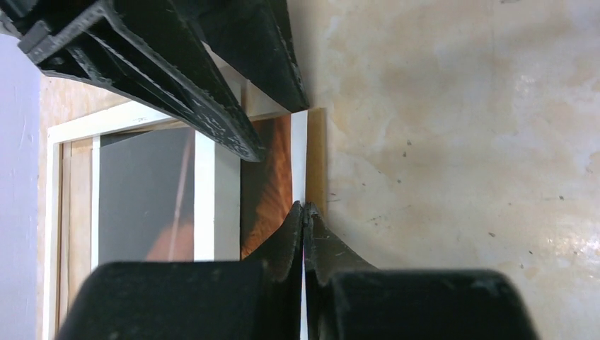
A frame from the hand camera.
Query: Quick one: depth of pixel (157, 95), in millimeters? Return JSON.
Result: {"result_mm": 143}
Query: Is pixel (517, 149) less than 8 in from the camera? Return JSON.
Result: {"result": true}
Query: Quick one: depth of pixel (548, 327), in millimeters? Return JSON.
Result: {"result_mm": 110}
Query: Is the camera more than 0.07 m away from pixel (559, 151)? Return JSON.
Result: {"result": true}
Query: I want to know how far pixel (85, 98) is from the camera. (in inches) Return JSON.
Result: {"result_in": 14.2}
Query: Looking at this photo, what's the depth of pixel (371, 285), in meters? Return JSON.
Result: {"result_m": 0.033}
